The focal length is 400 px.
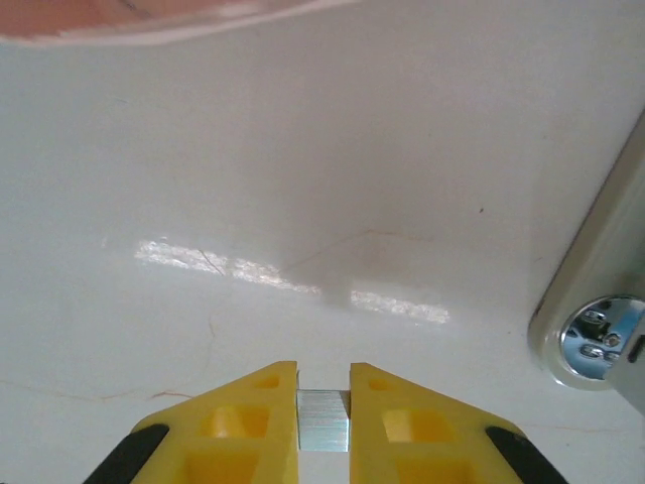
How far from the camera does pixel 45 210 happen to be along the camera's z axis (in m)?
0.127

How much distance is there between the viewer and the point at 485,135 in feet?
0.359

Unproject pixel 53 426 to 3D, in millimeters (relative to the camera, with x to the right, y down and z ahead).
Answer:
(-106, 73, 156)

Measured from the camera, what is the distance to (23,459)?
0.536 feet

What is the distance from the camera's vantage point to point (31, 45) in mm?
111

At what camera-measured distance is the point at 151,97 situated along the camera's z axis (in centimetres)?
11.3

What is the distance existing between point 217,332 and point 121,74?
8.5 cm

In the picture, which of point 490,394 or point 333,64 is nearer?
point 333,64

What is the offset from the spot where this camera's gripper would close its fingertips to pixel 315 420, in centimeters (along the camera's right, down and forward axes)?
(-0.2, 0.6, -0.6)

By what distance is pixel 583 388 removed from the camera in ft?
0.411

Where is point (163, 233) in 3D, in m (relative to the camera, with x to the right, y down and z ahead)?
(-0.050, -0.003, 0.126)

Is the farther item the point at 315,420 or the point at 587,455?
the point at 587,455

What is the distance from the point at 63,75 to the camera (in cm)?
11.3

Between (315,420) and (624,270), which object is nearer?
(315,420)

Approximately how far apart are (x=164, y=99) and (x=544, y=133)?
0.351 feet

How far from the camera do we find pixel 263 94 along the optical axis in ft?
0.363

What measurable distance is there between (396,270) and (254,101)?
0.066m

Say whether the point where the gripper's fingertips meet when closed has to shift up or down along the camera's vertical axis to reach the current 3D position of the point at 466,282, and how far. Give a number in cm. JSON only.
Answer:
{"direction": "up", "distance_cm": 2.1}

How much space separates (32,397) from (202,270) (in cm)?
9.2

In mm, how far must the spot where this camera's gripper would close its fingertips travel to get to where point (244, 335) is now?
50

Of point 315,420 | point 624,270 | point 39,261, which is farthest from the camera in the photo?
point 39,261

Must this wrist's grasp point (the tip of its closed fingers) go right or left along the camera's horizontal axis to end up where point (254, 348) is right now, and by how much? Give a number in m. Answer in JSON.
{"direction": "left", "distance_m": 0.024}

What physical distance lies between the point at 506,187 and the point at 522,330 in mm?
48

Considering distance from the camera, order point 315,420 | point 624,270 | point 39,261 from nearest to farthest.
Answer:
point 315,420, point 624,270, point 39,261

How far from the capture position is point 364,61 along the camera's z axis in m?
0.106

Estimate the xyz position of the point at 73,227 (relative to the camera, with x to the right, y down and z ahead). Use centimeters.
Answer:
(-8.1, -0.5, 12.8)

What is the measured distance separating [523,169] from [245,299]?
0.307 ft
